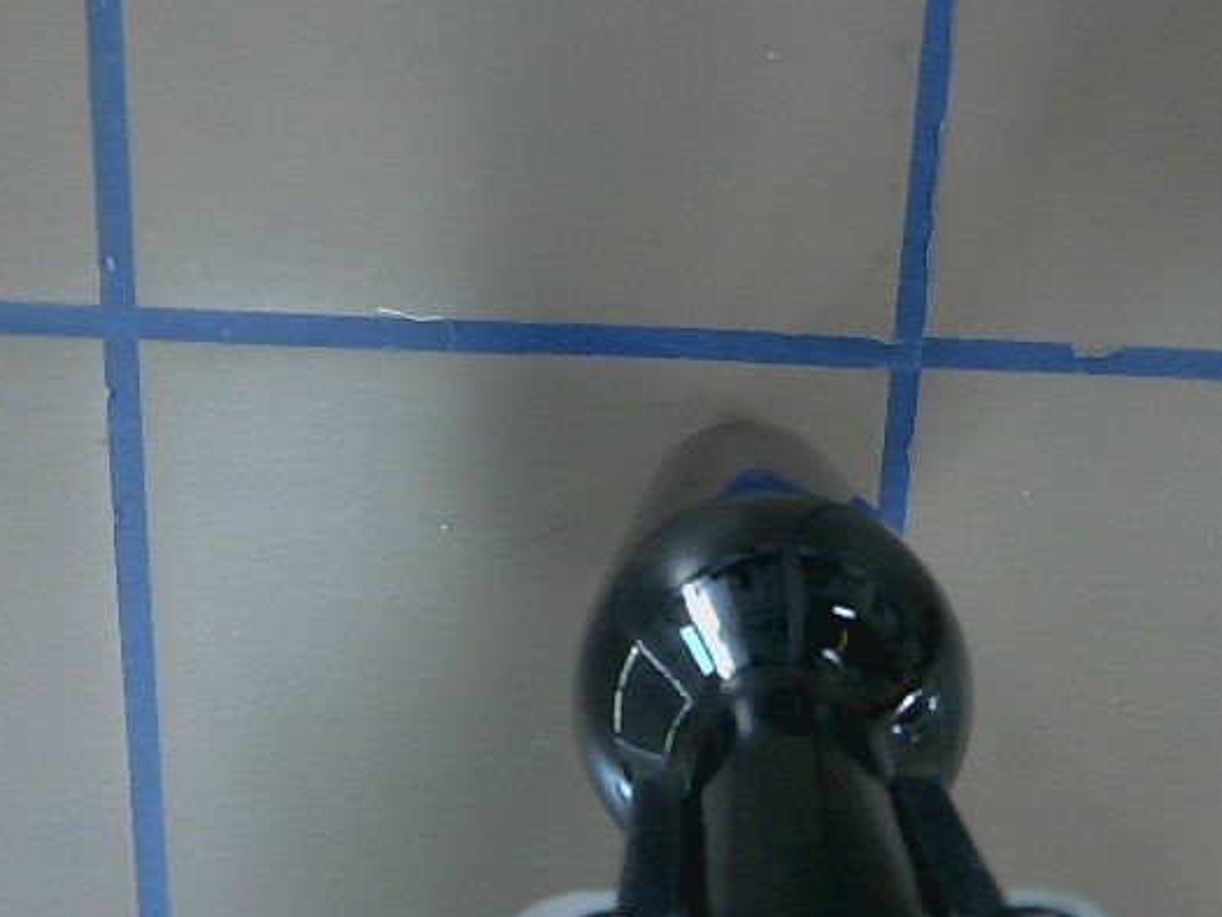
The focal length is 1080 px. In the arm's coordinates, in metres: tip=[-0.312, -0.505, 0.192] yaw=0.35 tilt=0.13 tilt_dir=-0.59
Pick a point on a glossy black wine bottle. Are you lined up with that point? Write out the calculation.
Glossy black wine bottle: at (771, 643)
Where the gripper would land: (697, 511)
Offset right in the picture ≈ 0.001 m
Offset up in the picture ≈ 0.022 m, ignoring height (the point only appears below the landing spot because of the viewpoint)
Picture right, in the arm's axes = (cos(yaw), sin(yaw)) = (cos(0.35), sin(0.35)) = (0.939, 0.343)
Picture up, in the arm's axes = (-sin(yaw), cos(yaw)) = (-0.343, 0.939)
Move = offset right × picture right + offset up × picture up = 0.001 × (0.939, 0.343) + 0.022 × (-0.343, 0.939) = (-0.007, 0.021) m
Goal = tip + move = (-0.312, -0.505) + (-0.007, 0.021) = (-0.319, -0.484) m
Length of the move = √((-0.007)² + 0.021²) = 0.022 m
Lined up (within 0.02 m)? 0.022 ≥ 0.02, so no
